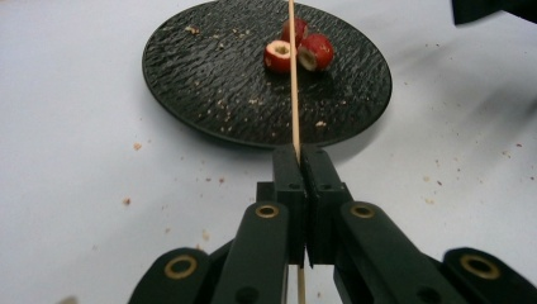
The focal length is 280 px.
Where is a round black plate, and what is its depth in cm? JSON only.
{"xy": [212, 84], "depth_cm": 22.1}
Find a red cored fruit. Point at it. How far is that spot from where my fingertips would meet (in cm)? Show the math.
Where the fingertips would meet: at (292, 170), depth ≈ 11.4 cm
Red cored fruit: at (315, 50), depth ≈ 22.7 cm
Forward = object depth - fingertip depth = 22.7 - 11.4 = 11.3 cm
Right of the fingertips ≈ 2.9 cm
Down from the fingertips ≈ -9.2 cm
Straight-line distance = √(forward² + right² + down²) = √(11.3² + 2.9² + (-9.2)²) = 14.9 cm
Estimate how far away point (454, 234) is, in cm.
17.4
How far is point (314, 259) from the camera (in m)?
0.079
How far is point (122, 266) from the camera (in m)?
0.143
